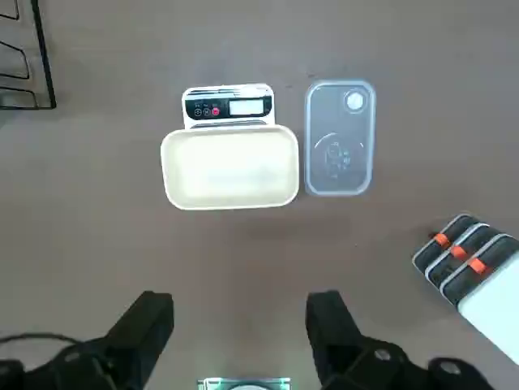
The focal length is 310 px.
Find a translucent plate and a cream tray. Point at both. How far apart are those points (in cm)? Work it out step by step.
Translucent plate: at (340, 138), depth ≈ 53.0 cm
Cream tray: at (230, 166), depth ≈ 50.3 cm
Difference across the image ≈ 19.0 cm
Depth difference = 53.0 - 50.3 = 2.7 cm
Straight-line distance = √(difference across the image² + depth difference²) = √(19.0² + 2.7²) = 19.2 cm
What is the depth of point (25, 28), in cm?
49.8
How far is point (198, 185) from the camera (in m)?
0.51
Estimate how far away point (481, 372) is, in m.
0.64
